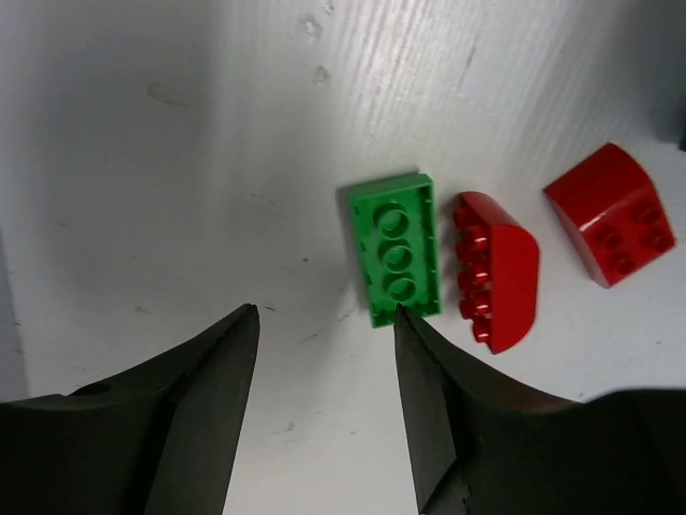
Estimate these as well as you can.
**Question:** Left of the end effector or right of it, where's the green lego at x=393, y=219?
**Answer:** right

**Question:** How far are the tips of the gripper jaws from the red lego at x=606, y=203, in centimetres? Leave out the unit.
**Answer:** 11.8

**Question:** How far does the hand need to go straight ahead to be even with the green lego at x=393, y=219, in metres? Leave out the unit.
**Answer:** 0.037

